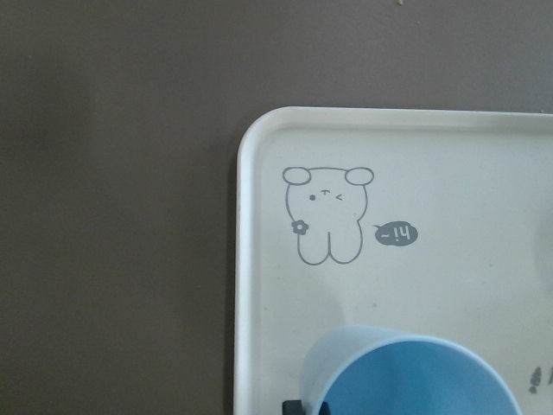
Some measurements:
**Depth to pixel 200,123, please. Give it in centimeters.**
Depth: 25.7 cm.

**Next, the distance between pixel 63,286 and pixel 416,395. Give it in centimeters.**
Roughly 21.5 cm.

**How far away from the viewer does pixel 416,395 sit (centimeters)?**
Estimated at 22.9 cm.

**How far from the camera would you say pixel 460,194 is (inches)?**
Approximately 10.6 in.

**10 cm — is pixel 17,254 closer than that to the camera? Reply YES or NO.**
NO

